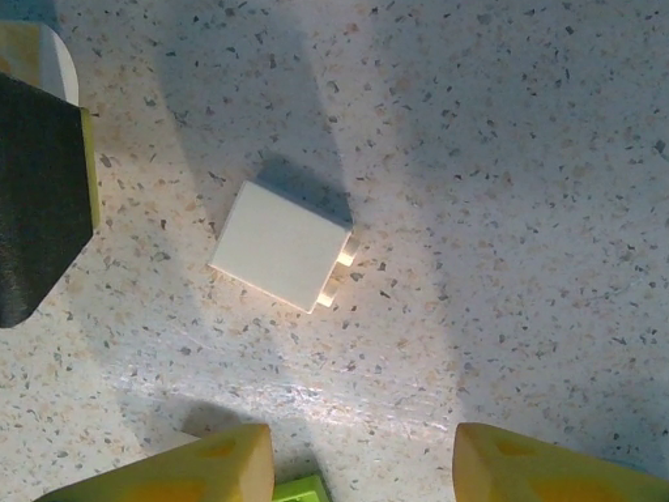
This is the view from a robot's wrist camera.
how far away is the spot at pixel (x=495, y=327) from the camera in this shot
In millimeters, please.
Depth: 181 mm.

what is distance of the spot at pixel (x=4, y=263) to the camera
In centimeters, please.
11.5 cm, roughly.

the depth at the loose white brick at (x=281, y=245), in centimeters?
It's roughly 16.7 cm from the lens.

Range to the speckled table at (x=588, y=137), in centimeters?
The camera is 16.7 cm from the speckled table at (x=588, y=137).

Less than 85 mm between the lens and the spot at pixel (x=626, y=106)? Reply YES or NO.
NO

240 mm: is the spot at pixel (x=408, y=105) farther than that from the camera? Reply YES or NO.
NO

